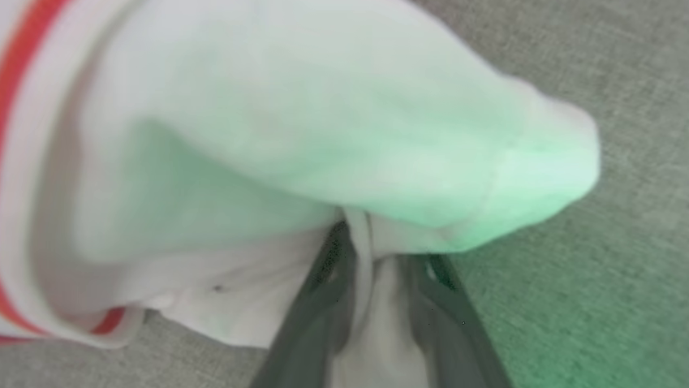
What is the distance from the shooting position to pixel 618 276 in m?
0.08

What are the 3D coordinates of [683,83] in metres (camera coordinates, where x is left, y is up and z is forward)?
(-0.073, 0.024, 0.080)

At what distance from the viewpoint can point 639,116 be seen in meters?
0.08

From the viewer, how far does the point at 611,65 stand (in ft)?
0.27

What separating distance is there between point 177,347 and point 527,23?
11.2 cm

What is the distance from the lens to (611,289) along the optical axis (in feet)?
0.28

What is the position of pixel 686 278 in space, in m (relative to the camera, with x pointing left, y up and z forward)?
(-0.073, -0.018, 0.082)

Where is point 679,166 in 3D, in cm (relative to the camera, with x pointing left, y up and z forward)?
(-7.2, 0.6, 8.1)

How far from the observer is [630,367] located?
85mm

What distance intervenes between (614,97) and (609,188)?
0.02 m

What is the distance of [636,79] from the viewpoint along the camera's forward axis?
8.1cm

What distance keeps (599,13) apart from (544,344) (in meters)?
0.07

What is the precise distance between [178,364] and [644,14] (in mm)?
135

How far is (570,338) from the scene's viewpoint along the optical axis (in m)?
0.09

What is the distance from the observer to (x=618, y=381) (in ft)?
0.28

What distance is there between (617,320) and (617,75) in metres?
0.05

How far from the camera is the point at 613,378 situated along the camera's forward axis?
86mm
